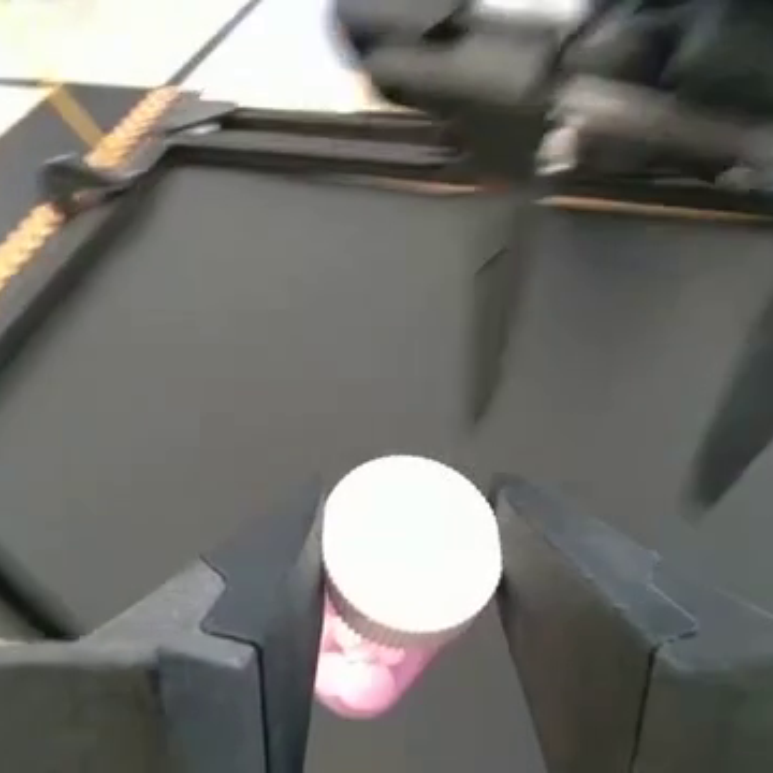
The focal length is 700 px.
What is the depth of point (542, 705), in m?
0.084
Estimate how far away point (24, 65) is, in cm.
277.3
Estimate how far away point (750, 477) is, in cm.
35.4
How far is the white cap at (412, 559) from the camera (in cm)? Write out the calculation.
Physical span ≈ 2.6 cm
Opposite edges: (412, 456), (412, 645)
Apparent span = 645 − 456 = 189 px
Depth = focal length × physical span ÷ apparent span = 700 × 2.6 ÷ 189 = 9.6 cm
